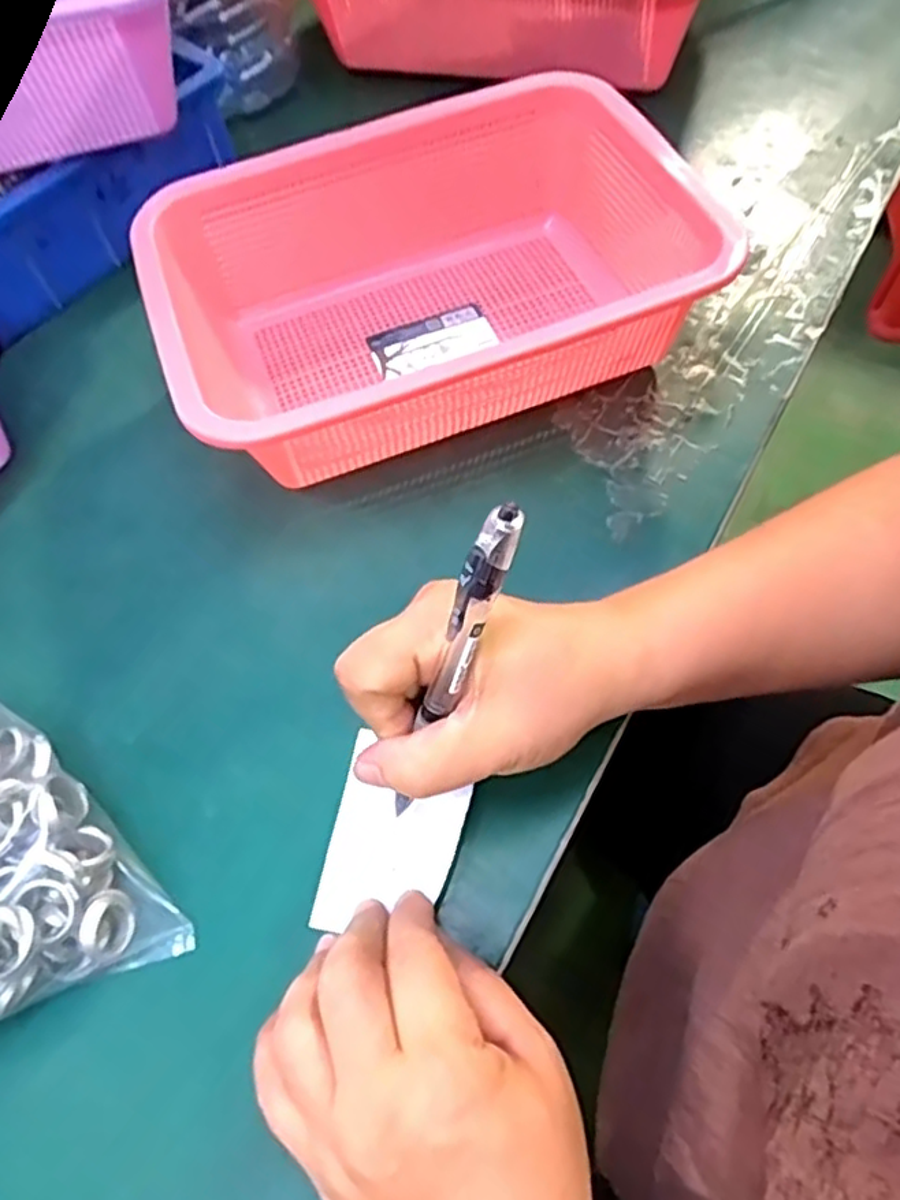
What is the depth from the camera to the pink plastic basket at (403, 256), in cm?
39.7
